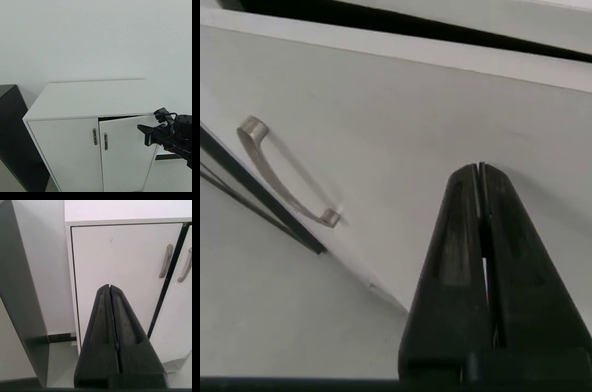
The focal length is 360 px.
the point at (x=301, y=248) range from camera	106.2 centimeters.
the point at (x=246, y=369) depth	93.2 centimeters.
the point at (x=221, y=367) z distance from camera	96.3 centimeters.
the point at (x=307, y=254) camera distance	104.7 centimeters.
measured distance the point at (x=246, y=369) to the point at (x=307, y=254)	30.7 centimeters.
